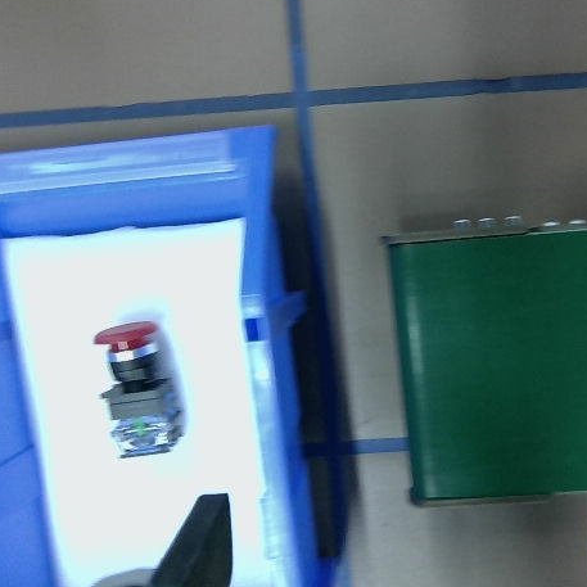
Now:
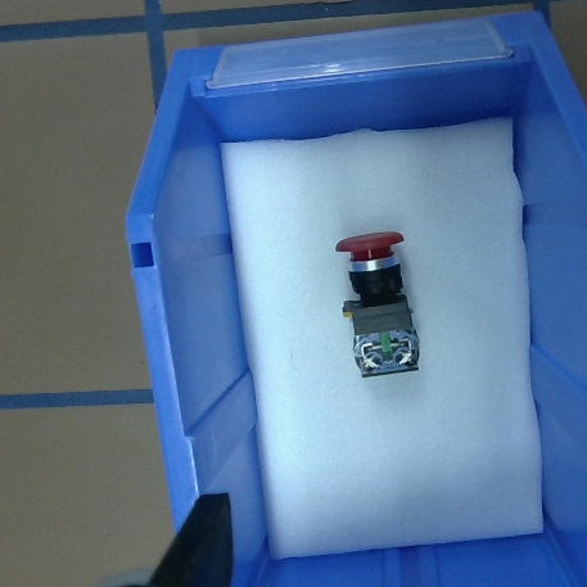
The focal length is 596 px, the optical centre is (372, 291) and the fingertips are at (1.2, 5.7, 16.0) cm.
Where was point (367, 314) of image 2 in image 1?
[122, 400]
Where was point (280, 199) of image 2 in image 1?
[54, 290]
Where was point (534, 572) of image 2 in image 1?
out of view
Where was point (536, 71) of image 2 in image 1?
[249, 186]
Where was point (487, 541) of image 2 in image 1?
out of view
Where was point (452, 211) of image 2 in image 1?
[207, 301]
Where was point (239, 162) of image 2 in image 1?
[15, 256]
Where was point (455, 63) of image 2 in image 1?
[184, 176]
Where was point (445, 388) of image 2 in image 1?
[198, 467]
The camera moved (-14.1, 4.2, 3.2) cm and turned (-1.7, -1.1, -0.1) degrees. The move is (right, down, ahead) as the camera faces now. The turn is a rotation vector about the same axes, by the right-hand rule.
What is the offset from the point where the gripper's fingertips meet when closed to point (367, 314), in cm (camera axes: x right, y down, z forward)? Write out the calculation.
In image 1: (122, 400)
Lens distortion: small
With the camera's turn undone = (122, 400) rotated by (1.7, 1.1, 0.1) degrees = (136, 381)
Shift in x = 136 - 367 = -231 px
Pixels from centre = 136 - 372 = -236 px
Depth = (focal length * move right - pixels from centre * move ahead) / shift = (596 * (-14.1) - (-236) * 3.2) / (-231) = (-8403.6 - (-755.2)) / (-231) = -7648.4 / (-231) = 33.1 cm
Right of the camera = (x - centre x) * depth / focal length = (367 - 372) * 33.1 / 596 = -0.3 cm
Down from the camera = (y - centre y) * depth / focal length = (314 - 291) * 33.1 / 596 = 1.3 cm
From the fingertips = (right, down, depth) - fingertips = (-0.3, 1.3, 33.1) - (1.2, 5.7, 16.0) = (-1.5, -4.4, 17.1) cm
Would closing now pinch that exact spot? no
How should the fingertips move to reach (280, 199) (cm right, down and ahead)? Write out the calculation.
In image 1: (54, 290)
Lens distortion: small
With the camera's turn undone = (54, 290) rotated by (1.7, 1.1, 0.1) degrees = (68, 272)
Shift in x = 68 - 280 = -212 px
Pixels from centre = 68 - 372 = -304 px
Depth = (focal length * move right - pixels from centre * move ahead) / shift = (596 * (-14.1) - (-304) * 3.2) / (-212) = (-8403.6 - (-972.8)) / (-212) = -7430.8 / (-212) = 35.1 cm
Right of the camera = (x - centre x) * depth / focal length = (280 - 372) * 35.1 / 596 = -5.4 cm
Down from the camera = (y - centre y) * depth / focal length = (199 - 291) * 35.1 / 596 = -5.4 cm
From the fingertips = (right, down, depth) - fingertips = (-5.4, -5.4, 35.1) - (1.2, 5.7, 16.0) = (-6.6, -11.1, 19.1) cm
Would closing now pinch that exact spot? no
